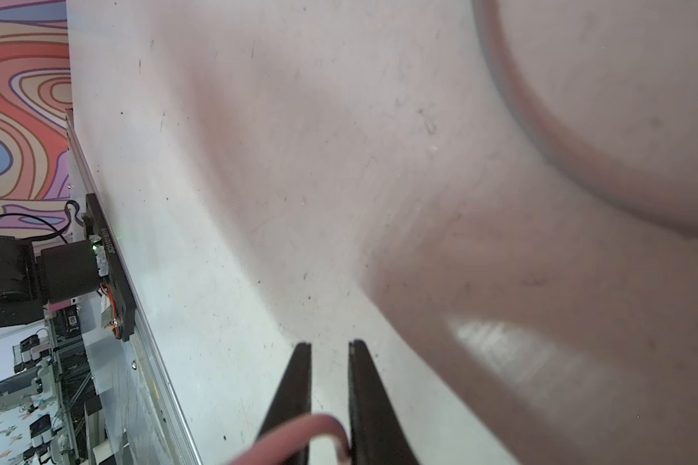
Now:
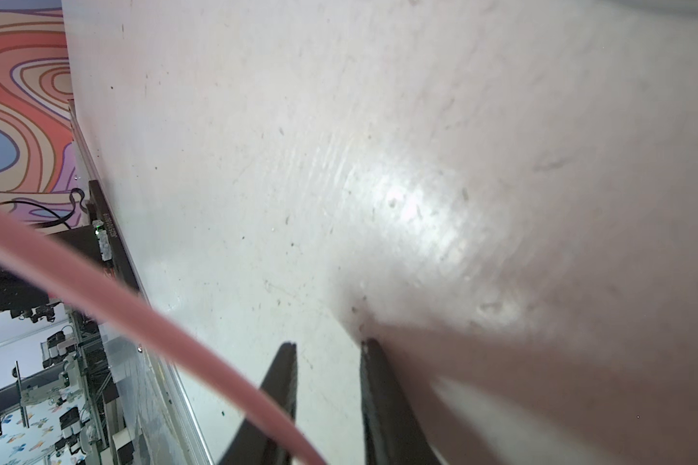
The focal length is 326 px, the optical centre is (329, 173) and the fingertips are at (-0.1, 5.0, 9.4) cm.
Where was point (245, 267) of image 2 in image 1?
[259, 308]
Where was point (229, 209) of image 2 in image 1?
[246, 253]
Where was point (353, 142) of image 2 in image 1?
[372, 226]
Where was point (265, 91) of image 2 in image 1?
[291, 162]
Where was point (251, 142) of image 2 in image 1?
[273, 202]
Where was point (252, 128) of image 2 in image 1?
[275, 190]
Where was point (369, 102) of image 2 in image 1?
[388, 197]
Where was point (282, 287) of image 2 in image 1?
[297, 332]
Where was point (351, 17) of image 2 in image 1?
[376, 126]
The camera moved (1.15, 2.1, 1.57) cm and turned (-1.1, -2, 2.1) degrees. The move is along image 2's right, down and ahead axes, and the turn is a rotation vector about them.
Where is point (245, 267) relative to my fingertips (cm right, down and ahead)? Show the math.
Same point in image 1: (259, 308)
Lens distortion: small, but non-square pixels can throw off triangulation
Estimated depth: about 15.0 cm
Right of the camera: about -3.9 cm
Down from the camera: about 4.1 cm
Offset = (right, down, depth) - fingertips = (-3.9, 4.1, 15.0) - (-0.1, 5.0, 9.4) = (-3.8, -0.9, 5.6) cm
If I closed now, would that point be between the fingertips? no
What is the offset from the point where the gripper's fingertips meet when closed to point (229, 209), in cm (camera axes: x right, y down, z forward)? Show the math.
Same point in image 1: (246, 253)
Lens distortion: small, but non-square pixels can throw off triangulation
Estimated depth: about 15.2 cm
Right of the camera = (x - centre x) * depth / focal length = (229 - 329) * 15.2 / 326 = -4.7 cm
Down from the camera = (y - centre y) * depth / focal length = (209 - 173) * 15.2 / 326 = 1.7 cm
Offset = (right, down, depth) - fingertips = (-4.7, 1.7, 15.2) - (-0.1, 5.0, 9.4) = (-4.6, -3.3, 5.8) cm
If I closed now, would that point be between the fingertips? no
